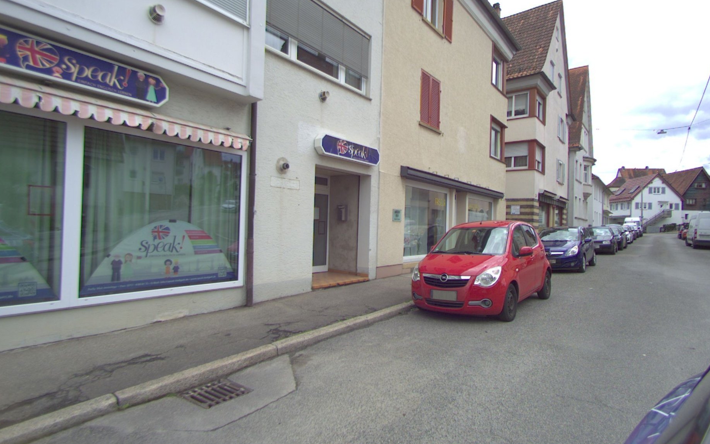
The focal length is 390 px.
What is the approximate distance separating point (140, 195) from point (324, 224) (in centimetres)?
534

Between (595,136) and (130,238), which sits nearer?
(130,238)

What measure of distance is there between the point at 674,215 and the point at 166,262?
84583 millimetres

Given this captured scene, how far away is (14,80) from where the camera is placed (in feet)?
12.9

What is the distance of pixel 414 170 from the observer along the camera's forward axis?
33.7ft

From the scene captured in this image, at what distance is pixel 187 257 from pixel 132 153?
1.59m

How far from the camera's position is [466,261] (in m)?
6.11

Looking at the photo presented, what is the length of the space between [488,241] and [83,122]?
7566mm

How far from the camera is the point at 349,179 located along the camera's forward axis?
31.6 feet

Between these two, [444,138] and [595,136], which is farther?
[595,136]

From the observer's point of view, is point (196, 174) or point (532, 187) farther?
point (532, 187)

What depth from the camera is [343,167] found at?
840 centimetres

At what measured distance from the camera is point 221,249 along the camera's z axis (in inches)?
242

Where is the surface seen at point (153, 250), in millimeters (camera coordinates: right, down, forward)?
(-2760, 377, 5272)

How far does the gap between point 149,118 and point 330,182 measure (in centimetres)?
545

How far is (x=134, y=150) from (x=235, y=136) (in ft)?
4.61

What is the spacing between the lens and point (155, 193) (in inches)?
212

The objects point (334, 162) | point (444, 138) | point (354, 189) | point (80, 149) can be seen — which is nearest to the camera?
point (80, 149)

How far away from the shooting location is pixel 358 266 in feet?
30.8

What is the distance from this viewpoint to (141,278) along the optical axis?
5.18 metres

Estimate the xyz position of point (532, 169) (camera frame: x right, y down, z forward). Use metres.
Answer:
(9.89, -2.86, 21.53)

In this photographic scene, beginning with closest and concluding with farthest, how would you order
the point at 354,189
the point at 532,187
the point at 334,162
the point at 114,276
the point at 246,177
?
the point at 114,276 → the point at 246,177 → the point at 334,162 → the point at 354,189 → the point at 532,187

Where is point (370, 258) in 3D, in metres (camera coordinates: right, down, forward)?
(0.37, 0.83, 9.23)
